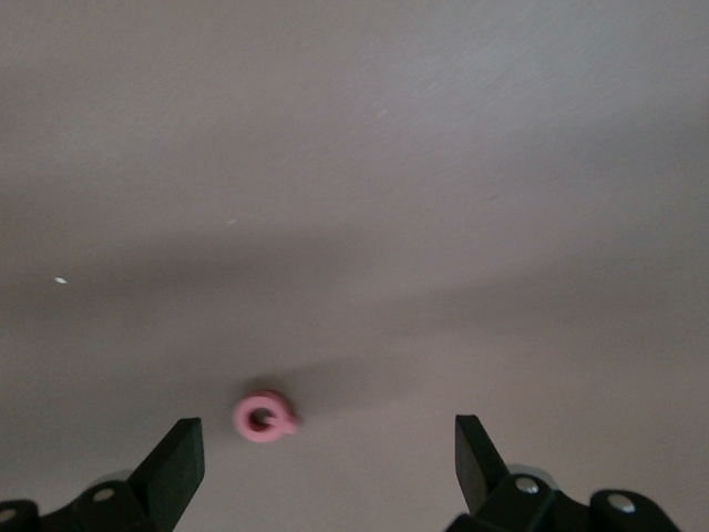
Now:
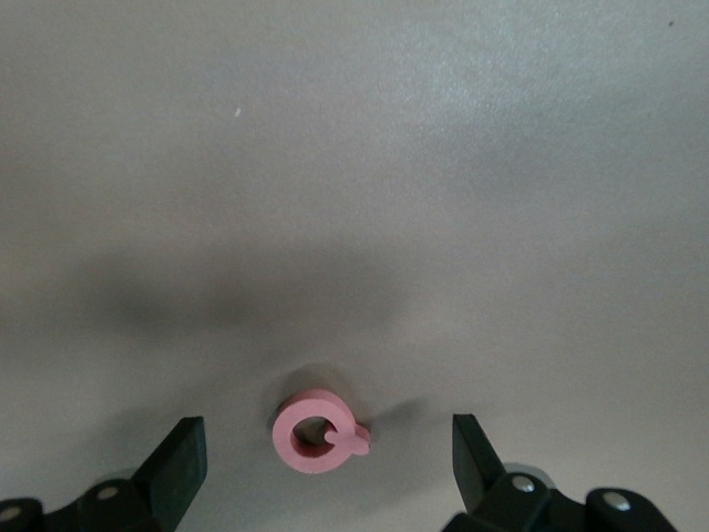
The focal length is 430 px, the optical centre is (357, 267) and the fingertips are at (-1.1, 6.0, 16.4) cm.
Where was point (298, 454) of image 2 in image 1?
[249, 430]
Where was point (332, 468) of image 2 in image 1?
[271, 440]
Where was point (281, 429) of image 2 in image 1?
[240, 413]
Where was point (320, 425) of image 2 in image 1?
[265, 412]
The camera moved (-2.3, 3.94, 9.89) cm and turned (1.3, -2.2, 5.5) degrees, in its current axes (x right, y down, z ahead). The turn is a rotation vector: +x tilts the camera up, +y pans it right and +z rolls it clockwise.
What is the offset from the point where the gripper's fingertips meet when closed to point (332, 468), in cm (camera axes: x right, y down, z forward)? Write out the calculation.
Same point in image 1: (271, 440)
Lens distortion: small
Without the rotation = (271, 440) rotated by (-1.3, 2.2, -5.5) degrees = (305, 457)
Parallax in x = 305 - 332 = -27 px
Pixels from centre = 305 - 357 = -52 px
Depth = (focal length × move right - pixels from centre × move ahead) / parallax = (430 × (-2.3) - (-52) × 9.89) / (-27) = (-989 - (-514.28)) / (-27) = -474.72 / (-27) = 17.6 cm
Right of the camera = (x - centre x) × depth / focal length = (332 - 357) × 17.6 / 430 = -1.0 cm
Down from the camera = (y - centre y) × depth / focal length = (468 - 267) × 17.6 / 430 = 8.2 cm
From the fingertips = (right, down, depth) - fingertips = (-1.0, 8.2, 17.6) - (-1.1, 6.0, 16.4) = (0.1, 2.2, 1.2) cm
Between the fingers? no
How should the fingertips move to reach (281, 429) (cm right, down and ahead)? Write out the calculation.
Same point in image 1: (240, 413)
Lens distortion: small
Without the rotation = (240, 413) rotated by (-1.3, 2.2, -5.5) degrees = (272, 432)
Parallax in x = 272 - 281 = -9 px, too small to triangulate
Estimated depth ≈ 16.9 cm
Right of the camera = (x - centre x) × depth / focal length = (281 - 357) × 16.9 / 430 = -3.0 cm
Down from the camera = (y - centre y) × depth / focal length = (429 - 267) × 16.9 / 430 = 6.4 cm
From the fingertips = (right, down, depth) - fingertips = (-3.0, 6.4, 16.9) - (-1.1, 6.0, 16.4) = (-1.9, 0.4, 0.5) cm
Between the fingers? yes
